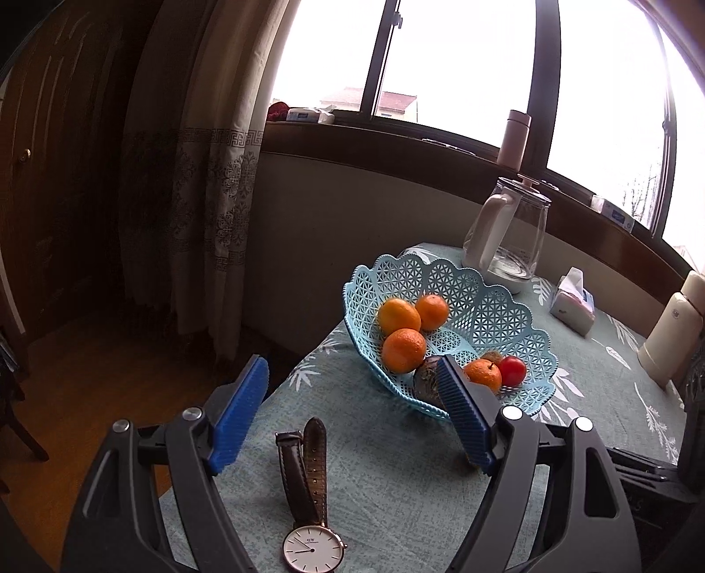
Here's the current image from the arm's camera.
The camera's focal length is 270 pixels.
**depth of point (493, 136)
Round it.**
Relative to the camera, point (493, 136) sits at a depth of 25 inches.

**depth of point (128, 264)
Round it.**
Relative to the camera, point (128, 264) sits at a depth of 42 inches.

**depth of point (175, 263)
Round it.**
Relative to the camera, point (175, 263) sits at a depth of 35 inches.

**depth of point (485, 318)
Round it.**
Relative to the camera, point (485, 318) sits at a depth of 12 inches.

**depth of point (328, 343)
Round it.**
Relative to the camera, point (328, 343) sits at a depth of 10 inches.

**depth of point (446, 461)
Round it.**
Relative to the camera, point (446, 461) sits at a depth of 6 inches.

